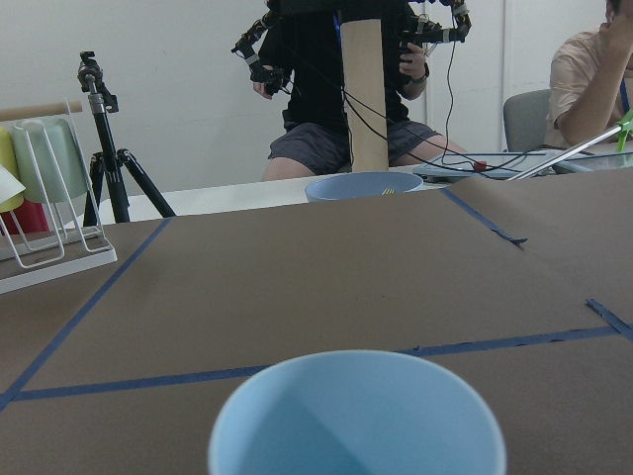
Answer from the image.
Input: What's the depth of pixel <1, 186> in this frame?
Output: 44.5 cm
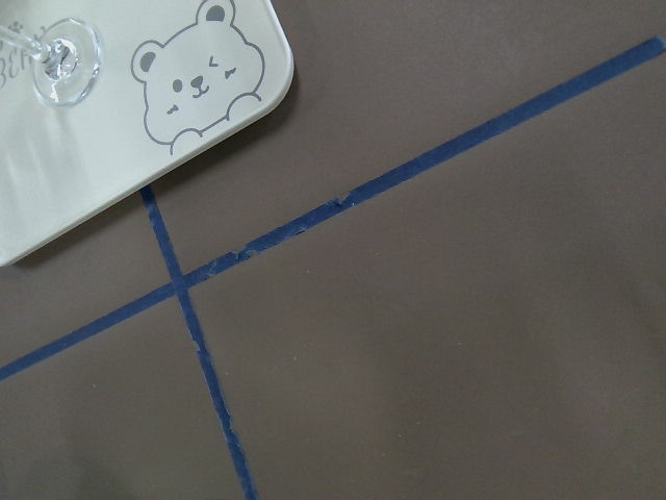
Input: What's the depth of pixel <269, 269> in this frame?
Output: 31.9 cm
